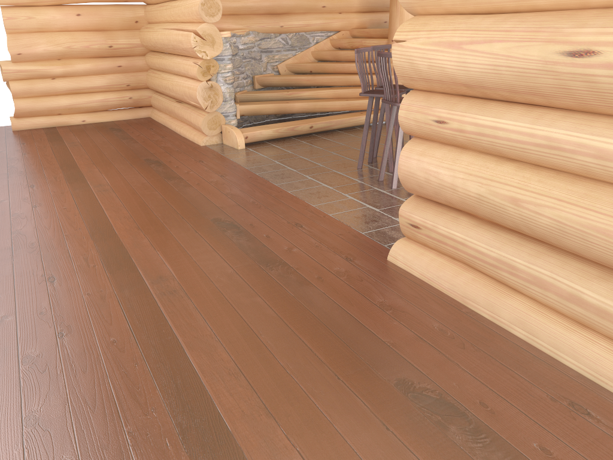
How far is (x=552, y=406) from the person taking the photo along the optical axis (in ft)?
7.71

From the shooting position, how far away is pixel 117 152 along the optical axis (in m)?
7.31

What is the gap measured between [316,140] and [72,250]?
169 inches

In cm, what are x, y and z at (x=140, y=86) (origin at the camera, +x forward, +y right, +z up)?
(984, -308, 266)

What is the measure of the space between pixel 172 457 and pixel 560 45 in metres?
2.43

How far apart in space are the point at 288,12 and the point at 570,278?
24.6ft

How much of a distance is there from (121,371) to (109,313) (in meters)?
0.63

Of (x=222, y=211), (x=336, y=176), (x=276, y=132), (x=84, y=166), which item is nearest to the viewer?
(x=222, y=211)

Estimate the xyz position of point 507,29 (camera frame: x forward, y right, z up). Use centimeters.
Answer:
(266, 101, 100)

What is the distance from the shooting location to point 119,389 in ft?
8.36

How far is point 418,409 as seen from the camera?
235cm

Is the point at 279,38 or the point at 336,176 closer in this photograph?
the point at 336,176

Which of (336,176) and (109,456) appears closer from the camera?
(109,456)

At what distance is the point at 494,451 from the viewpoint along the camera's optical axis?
212 centimetres

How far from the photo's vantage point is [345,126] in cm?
828

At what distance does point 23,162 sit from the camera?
22.7 ft

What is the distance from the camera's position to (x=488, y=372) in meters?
2.59

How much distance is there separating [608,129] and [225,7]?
23.4 ft

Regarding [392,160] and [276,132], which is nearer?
[392,160]

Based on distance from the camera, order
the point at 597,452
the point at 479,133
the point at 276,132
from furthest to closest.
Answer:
1. the point at 276,132
2. the point at 479,133
3. the point at 597,452

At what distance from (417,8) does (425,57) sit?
0.42 meters

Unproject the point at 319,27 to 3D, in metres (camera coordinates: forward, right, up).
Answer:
(9.13, 0.22, 3.48)

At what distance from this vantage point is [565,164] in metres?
2.54
